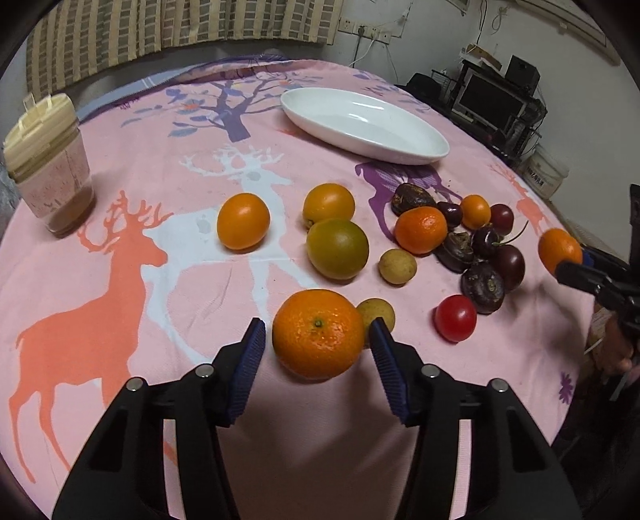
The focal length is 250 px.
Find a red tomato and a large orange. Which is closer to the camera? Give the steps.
Red tomato: at (455, 323), depth ≈ 13.4 cm
Large orange: at (317, 334), depth ≈ 10.1 cm
Compare the depths: 10.1 < 13.4
Answer: large orange
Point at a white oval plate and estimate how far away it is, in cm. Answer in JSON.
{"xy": [364, 126], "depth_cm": 33.4}
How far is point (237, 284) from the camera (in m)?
0.146
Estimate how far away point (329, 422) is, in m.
0.107
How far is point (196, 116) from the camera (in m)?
0.287
